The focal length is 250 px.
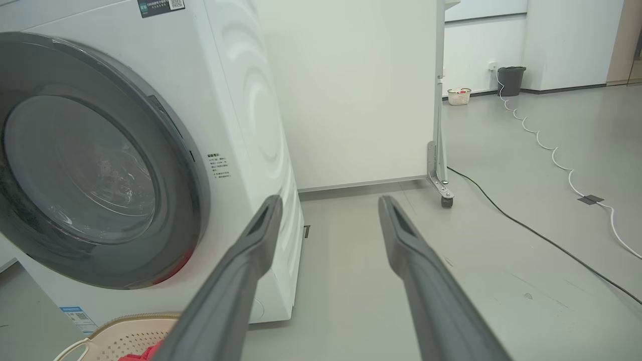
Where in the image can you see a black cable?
[543,237]

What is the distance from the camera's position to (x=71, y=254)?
49.2 centimetres

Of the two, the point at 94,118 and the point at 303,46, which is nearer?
the point at 94,118

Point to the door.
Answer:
(100, 165)

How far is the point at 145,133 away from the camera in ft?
1.260

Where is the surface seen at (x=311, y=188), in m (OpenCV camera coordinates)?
(-0.048, -0.054, 1.169)

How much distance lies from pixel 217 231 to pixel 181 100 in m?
0.246

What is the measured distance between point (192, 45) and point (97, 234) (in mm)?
433

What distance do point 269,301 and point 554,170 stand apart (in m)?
1.342

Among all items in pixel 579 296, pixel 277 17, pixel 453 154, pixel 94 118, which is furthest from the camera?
pixel 453 154

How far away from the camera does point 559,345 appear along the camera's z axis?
0.482 metres

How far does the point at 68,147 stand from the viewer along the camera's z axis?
0.444 meters

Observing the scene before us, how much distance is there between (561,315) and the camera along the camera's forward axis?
21.17 inches

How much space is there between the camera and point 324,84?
944mm

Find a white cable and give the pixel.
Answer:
(570, 179)

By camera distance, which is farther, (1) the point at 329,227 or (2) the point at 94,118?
(1) the point at 329,227

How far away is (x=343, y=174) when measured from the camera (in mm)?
1120

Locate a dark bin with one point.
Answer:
(510, 79)

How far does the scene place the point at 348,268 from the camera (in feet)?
2.582

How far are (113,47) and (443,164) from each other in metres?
1.083

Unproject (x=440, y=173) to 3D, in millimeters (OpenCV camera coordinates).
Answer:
(513, -115, 1076)
